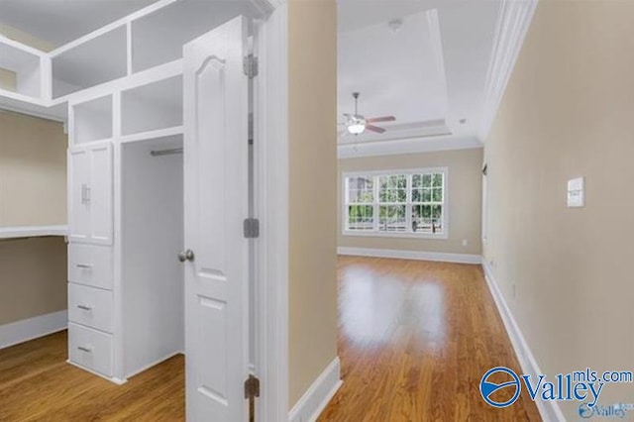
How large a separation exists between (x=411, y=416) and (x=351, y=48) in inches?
126

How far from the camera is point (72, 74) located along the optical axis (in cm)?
299

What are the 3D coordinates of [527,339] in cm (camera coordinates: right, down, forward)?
(151, 92, 225)

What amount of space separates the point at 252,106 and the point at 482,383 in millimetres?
2255

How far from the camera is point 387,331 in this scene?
302 cm

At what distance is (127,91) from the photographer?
85.7 inches

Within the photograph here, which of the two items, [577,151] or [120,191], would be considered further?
[120,191]

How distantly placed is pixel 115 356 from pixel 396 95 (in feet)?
14.3

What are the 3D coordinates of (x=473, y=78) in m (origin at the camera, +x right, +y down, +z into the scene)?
(1.73, -1.47, 3.47)

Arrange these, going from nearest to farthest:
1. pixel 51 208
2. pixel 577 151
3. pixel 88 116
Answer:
pixel 577 151, pixel 88 116, pixel 51 208

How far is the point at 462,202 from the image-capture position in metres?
6.74

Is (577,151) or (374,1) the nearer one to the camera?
(577,151)

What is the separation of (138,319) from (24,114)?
2211mm

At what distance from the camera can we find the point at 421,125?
5949mm

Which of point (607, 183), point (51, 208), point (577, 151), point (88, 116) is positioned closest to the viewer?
point (607, 183)

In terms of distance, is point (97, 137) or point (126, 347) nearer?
point (126, 347)

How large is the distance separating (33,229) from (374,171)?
252 inches

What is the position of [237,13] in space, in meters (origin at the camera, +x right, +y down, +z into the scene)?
(-0.58, -1.45, 2.30)

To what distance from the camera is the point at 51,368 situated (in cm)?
235

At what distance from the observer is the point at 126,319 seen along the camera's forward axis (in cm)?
221

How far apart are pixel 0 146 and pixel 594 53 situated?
162 inches

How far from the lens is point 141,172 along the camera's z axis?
2.36 m

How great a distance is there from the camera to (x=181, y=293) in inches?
103
